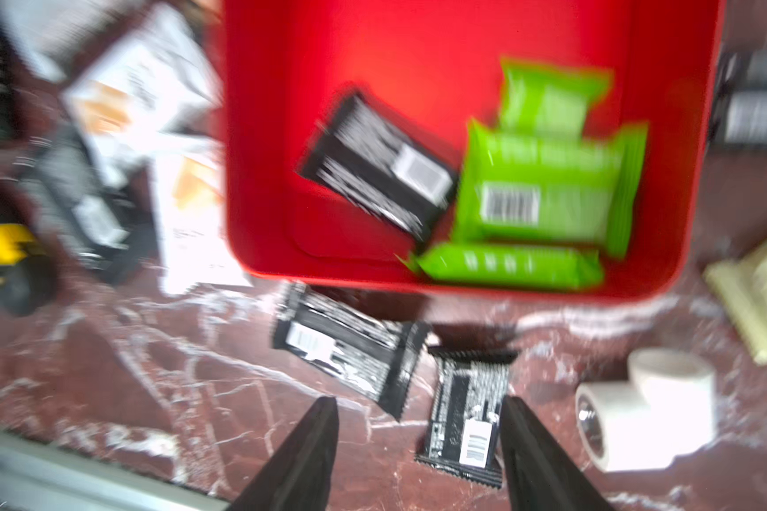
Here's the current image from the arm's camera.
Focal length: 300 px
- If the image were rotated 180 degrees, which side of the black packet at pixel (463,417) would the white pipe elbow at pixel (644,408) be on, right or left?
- left
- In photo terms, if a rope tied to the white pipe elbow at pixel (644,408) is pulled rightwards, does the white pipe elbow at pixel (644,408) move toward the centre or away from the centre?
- away from the centre
